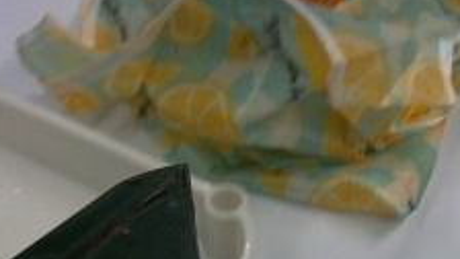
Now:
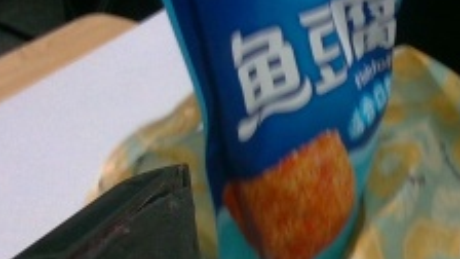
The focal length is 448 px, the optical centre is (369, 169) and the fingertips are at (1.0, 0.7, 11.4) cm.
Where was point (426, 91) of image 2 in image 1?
out of view
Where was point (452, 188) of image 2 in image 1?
[439, 16]
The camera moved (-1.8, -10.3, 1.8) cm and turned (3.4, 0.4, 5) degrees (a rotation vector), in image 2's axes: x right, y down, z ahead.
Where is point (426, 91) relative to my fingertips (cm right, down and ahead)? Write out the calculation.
In image 1: out of view, so can't triangulate
Estimated depth ≈ 32.9 cm
Right of the camera = (x - centre x) · depth / focal length = (426 - 369) · 32.9 / 448 = 4.2 cm
Down from the camera = (y - centre y) · depth / focal length = (91 - 169) · 32.9 / 448 = -5.7 cm
Offset = (right, down, depth) - fingertips = (4.2, -5.7, 32.9) - (1.0, 0.7, 11.4) = (3.2, -6.4, 21.5) cm
Would closing now pinch that exact spot? no
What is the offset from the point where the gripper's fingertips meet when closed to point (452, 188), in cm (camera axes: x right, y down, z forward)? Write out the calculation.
In image 1: (439, 16)
Lens distortion: small
Without the rotation = (439, 16) rotated by (-3.4, -0.4, -5) degrees = (422, 40)
Shift in y = 40 - 188 = -148 px
Pixels from centre = 40 - 169 = -129 px
Depth = (focal length · move down - pixels from centre · move ahead) / shift = (448 · (-10.3) - (-129) · 1.8) / (-148) = (-4614.4 - (-232.2)) / (-148) = -4382.2 / (-148) = 29.6 cm
Right of the camera = (x - centre x) · depth / focal length = (452 - 369) · 29.6 / 448 = 5.5 cm
Down from the camera = (y - centre y) · depth / focal length = (188 - 169) · 29.6 / 448 = 1.3 cm
Offset = (right, down, depth) - fingertips = (5.5, 1.3, 29.6) - (1.0, 0.7, 11.4) = (4.5, 0.6, 18.2) cm
Would closing now pinch that exact spot? no
